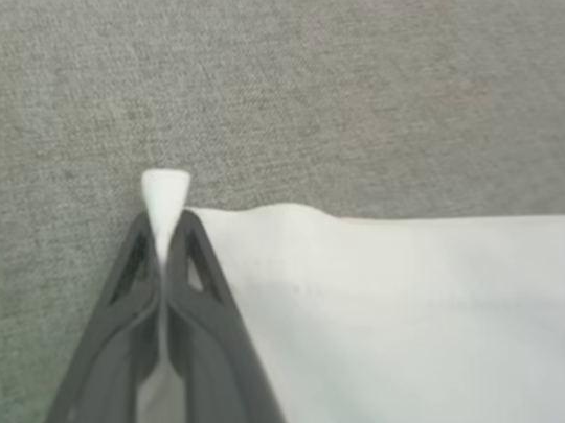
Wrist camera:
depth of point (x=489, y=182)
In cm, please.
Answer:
It's about 14.2cm away.
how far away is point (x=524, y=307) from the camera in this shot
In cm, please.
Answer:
Depth: 12.5cm.
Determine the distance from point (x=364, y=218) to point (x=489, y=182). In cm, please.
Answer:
Close to 4.0cm.
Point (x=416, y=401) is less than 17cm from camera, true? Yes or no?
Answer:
Yes.
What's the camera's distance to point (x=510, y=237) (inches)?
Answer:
Looks like 5.2in.
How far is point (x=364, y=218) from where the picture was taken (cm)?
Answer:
Roughly 12.1cm from the viewpoint.
